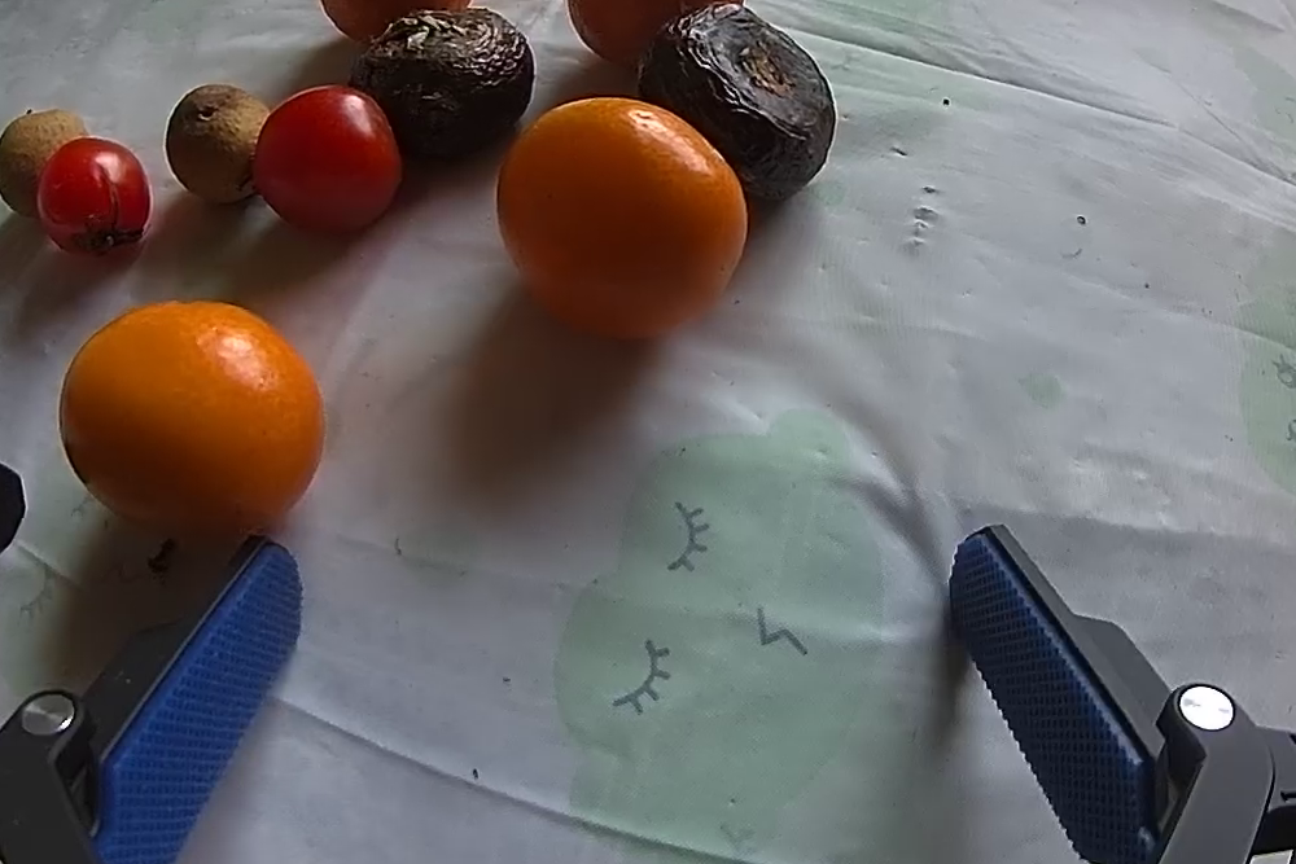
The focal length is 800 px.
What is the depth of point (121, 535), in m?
0.12
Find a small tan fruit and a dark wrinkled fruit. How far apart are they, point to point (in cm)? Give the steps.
Small tan fruit: pixel (31, 136), depth ~ 14.4 cm
Dark wrinkled fruit: pixel (736, 78), depth ~ 13.5 cm
Offset across the image ~ 15.7 cm
Depth offset = 14.4 - 13.5 = 0.9 cm
Straight-line distance = sqrt(offset across the image**2 + depth offset**2) = sqrt(15.7**2 + 0.9**2) = 15.7 cm
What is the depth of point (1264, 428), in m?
0.12
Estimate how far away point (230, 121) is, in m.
0.14
